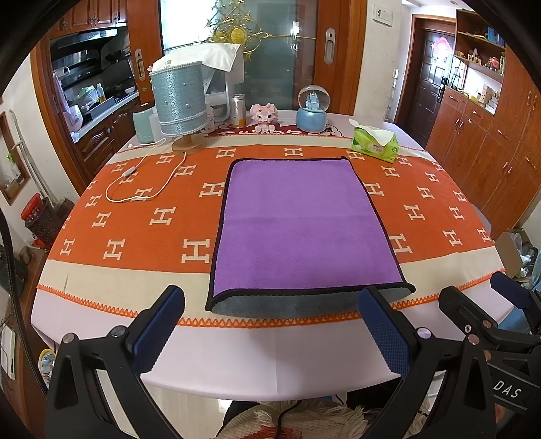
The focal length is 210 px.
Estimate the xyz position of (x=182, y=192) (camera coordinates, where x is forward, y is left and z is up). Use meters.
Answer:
(0.405, 0.182, 0.076)

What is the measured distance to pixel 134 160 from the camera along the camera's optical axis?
1.673 ft

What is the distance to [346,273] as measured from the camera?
28.5cm

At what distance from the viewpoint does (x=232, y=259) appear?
0.981ft

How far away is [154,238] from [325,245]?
29.0cm

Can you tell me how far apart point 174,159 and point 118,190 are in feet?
0.569

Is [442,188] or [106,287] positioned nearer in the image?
[106,287]

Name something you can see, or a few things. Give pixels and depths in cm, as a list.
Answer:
- pink toy [264, 117]: 56.2 cm
- green tissue pack [374, 144]: 47.6 cm
- blue-shaded lamp [179, 105]: 39.0 cm
- purple towel [301, 226]: 34.0 cm
- snow globe [313, 108]: 54.8 cm
- can [238, 111]: 57.4 cm

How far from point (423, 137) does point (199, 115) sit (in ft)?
10.489

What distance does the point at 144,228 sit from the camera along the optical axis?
1.121 ft

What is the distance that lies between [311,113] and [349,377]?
638mm

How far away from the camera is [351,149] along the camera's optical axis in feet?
1.744

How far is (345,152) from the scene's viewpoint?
1.698ft

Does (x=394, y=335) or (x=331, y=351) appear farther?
(x=331, y=351)

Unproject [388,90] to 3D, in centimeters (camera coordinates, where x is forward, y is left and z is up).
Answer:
(64.3, -51.9, 60.3)

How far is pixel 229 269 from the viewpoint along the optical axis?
0.289 metres

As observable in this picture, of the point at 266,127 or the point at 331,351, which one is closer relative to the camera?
the point at 331,351

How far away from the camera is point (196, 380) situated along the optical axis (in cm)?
19.2
